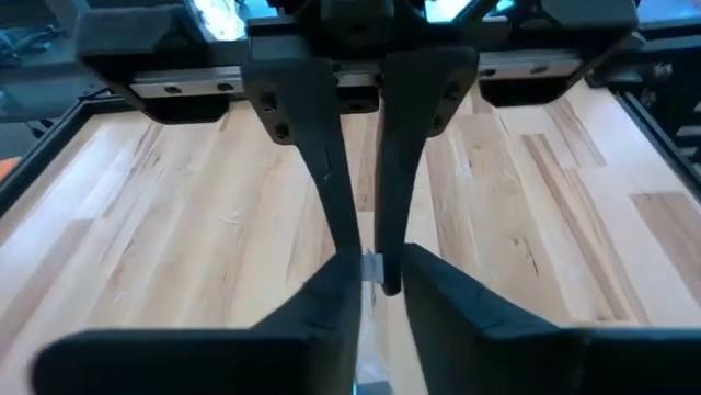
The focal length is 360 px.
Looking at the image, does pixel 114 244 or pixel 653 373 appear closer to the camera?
pixel 653 373

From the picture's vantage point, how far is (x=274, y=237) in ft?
1.126

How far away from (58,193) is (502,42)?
51.9cm

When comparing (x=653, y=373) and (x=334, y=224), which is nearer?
(x=653, y=373)

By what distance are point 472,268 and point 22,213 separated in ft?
1.666

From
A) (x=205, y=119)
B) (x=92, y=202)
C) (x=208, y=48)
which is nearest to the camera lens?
(x=208, y=48)

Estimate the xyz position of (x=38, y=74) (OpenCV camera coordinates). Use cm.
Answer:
(-157.5, -63.3, 176.2)

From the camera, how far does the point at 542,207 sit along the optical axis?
32.6 cm

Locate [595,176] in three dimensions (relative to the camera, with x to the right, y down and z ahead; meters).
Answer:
(0.236, -0.024, 0.343)

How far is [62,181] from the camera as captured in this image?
0.447m

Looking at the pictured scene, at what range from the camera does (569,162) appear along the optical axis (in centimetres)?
35.8

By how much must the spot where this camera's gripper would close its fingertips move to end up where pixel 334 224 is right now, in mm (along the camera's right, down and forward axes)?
(-16, -11, 5)

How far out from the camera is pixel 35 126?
2157 mm

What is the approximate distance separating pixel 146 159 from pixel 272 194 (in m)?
0.200

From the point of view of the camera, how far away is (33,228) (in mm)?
396

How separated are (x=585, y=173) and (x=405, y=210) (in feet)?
1.031

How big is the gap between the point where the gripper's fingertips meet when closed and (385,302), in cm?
18.7

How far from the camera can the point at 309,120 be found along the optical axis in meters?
0.114

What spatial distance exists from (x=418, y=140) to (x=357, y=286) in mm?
57

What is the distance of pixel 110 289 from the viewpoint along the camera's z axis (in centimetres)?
32.7

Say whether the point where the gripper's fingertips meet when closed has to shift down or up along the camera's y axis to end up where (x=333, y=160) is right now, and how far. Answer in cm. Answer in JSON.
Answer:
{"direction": "up", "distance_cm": 3.2}

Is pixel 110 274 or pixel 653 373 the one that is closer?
pixel 653 373

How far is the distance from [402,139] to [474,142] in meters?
0.310

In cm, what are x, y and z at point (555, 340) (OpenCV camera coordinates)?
(2.2, 1.5, 3.8)

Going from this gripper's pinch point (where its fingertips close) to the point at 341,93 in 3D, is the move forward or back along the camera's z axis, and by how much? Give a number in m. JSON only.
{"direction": "forward", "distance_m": 0.036}

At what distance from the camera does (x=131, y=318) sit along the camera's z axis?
30.4 cm

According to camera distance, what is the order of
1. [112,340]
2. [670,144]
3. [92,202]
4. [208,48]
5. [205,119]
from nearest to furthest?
1. [112,340]
2. [208,48]
3. [205,119]
4. [670,144]
5. [92,202]
